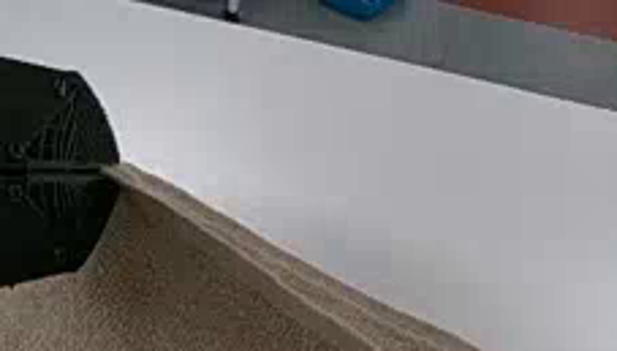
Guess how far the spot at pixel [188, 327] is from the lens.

Estimated at 22.7 cm.

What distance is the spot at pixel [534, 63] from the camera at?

176.7 cm from the camera.

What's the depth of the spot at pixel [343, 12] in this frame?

189.3 cm from the camera.

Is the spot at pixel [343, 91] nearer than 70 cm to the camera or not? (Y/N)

Y.

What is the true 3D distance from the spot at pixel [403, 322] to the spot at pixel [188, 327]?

About 8.5 cm apart.

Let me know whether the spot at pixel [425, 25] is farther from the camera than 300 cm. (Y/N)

N.

